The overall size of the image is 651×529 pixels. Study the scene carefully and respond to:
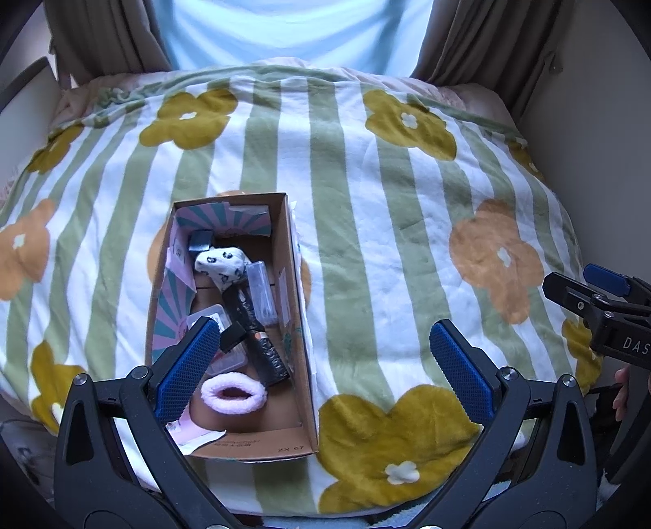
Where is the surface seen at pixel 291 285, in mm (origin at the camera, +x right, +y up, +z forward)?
(-38, -39, 271)

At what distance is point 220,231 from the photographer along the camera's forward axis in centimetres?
37.1

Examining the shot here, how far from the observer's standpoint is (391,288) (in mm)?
397

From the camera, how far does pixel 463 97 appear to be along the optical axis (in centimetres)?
71.1

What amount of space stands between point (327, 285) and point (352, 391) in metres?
0.165

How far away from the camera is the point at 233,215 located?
346 mm

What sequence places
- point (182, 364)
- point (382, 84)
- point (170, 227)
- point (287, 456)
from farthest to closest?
point (382, 84) → point (170, 227) → point (287, 456) → point (182, 364)

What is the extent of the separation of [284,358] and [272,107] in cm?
56.3

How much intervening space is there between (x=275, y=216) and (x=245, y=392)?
24.6 centimetres

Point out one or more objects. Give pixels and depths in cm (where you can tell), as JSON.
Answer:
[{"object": "fluffy pink ring", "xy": [232, 393]}, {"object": "open cardboard box", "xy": [303, 326], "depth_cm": 25.1}, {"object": "clear slim case", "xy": [261, 293]}]

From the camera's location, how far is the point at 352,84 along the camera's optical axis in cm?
60.2

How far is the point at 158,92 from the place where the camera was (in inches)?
21.64

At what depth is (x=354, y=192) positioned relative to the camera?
1.539ft

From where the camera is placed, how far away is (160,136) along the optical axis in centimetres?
44.5

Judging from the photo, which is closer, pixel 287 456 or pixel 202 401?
pixel 287 456

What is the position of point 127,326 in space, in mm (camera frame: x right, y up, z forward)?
(-307, -120, 284)

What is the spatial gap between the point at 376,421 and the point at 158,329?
29.5 cm

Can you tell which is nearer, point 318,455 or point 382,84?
point 318,455
